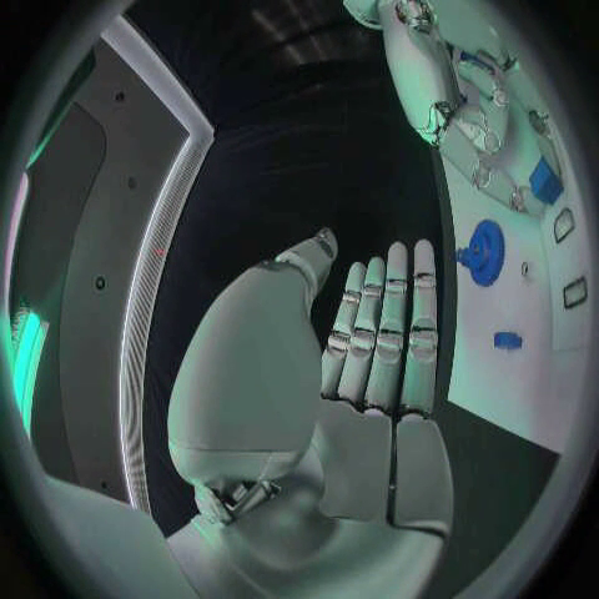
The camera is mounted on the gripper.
Input: Is it the spot at 226,197 or the spot at 273,211 that's farther from the camera?
Output: spot at 226,197
Input: What distance is the spot at 246,136 from the camera at in centimetres? Round it. Just the number.
Output: 96
Input: camera to the spot at 251,232 distance pls
Use centimetres. Round it. Just the number.
Output: 75
Input: What depth would a depth sensor at the camera report for the spot at 227,278 in centimetres? Round it. Just the number.
Output: 75
Input: camera to the spot at 266,147 distance pls
Use centimetres. Round it. Just the number.
Output: 85
Input: From where this photo was taken, how far away is the spot at 262,211 in centimetres? Round it. Just the number.
Output: 75
